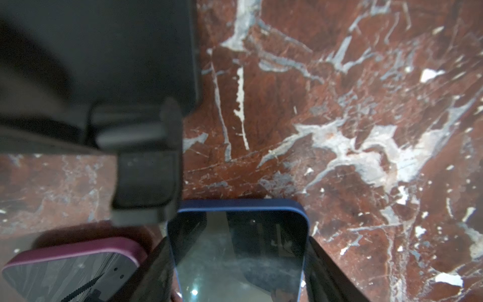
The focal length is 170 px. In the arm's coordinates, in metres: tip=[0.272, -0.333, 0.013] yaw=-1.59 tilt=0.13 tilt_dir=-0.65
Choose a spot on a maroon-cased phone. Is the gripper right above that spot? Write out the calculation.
Maroon-cased phone: at (73, 263)
Spot straight below the gripper: (240, 245)
Error right in the picture ≈ -0.087 m
Error up in the picture ≈ -0.001 m
Picture right, in the arm's axes = (cos(yaw), sin(yaw)) = (cos(-1.59), sin(-1.59)) = (-0.019, -1.000)
Picture up, in the arm's axes = (-sin(yaw), cos(yaw)) = (1.000, -0.019)
Move = error right * picture right + error up * picture up = -0.087 * (-0.019, -1.000) + (-0.001) * (1.000, -0.019) = (0.001, 0.087) m
Goal = tip + move = (0.272, -0.333) + (0.001, 0.087) = (0.273, -0.246) m
Length of the move = sqrt(0.001^2 + 0.087^2) = 0.087 m
Lined up (within 0.02 m)? 0.087 >= 0.02, so no
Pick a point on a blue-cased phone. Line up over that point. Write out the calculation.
Blue-cased phone: at (240, 229)
Spot straight below the gripper: (240, 245)
Error right in the picture ≈ -0.001 m
Error up in the picture ≈ 0.017 m
Picture right, in the arm's axes = (cos(yaw), sin(yaw)) = (cos(-1.59), sin(-1.59)) = (-0.019, -1.000)
Picture up, in the arm's axes = (-sin(yaw), cos(yaw)) = (1.000, -0.019)
Move = error right * picture right + error up * picture up = -0.001 * (-0.019, -1.000) + 0.017 * (1.000, -0.019) = (0.017, 0.001) m
Goal = tip + move = (0.272, -0.333) + (0.017, 0.001) = (0.289, -0.332) m
Length of the move = sqrt(0.017^2 + 0.001^2) = 0.017 m
Lined up to begin with (within 0.02 m)? 0.017 < 0.02, so yes
